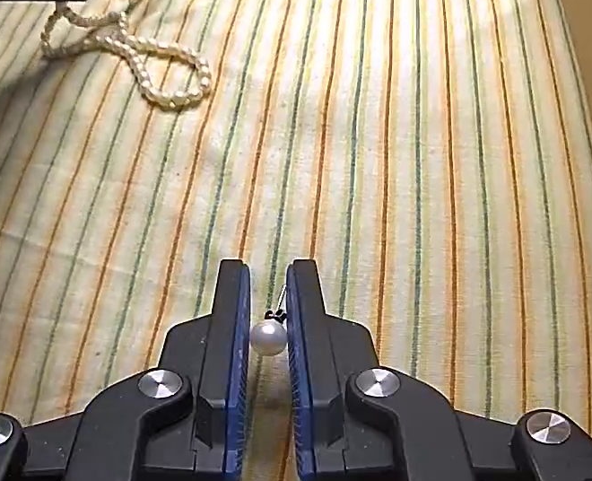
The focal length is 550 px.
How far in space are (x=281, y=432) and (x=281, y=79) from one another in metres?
0.106

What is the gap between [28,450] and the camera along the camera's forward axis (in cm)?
6.6

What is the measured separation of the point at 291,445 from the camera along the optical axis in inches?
4.95

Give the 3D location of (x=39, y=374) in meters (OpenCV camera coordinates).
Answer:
(-0.067, 0.038, 0.134)

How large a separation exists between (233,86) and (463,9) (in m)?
0.087

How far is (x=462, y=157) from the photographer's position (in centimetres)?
15.4

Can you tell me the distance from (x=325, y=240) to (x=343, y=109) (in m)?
0.043

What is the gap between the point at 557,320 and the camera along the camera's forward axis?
13.3 cm

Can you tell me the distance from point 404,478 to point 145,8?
18.5 centimetres

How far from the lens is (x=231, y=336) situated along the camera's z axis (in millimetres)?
92

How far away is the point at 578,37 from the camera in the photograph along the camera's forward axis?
15.5 centimetres

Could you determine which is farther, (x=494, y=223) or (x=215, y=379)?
(x=494, y=223)

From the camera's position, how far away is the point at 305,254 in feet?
0.476

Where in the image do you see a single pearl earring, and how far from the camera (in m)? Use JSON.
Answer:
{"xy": [268, 335], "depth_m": 0.126}

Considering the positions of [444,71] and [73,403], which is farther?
[444,71]

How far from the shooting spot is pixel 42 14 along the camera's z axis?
19.2 cm

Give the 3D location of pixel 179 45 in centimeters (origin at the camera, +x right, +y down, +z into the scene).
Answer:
(-4.0, -6.7, 17.9)

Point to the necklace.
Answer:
(132, 45)

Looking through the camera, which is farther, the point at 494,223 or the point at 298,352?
the point at 494,223
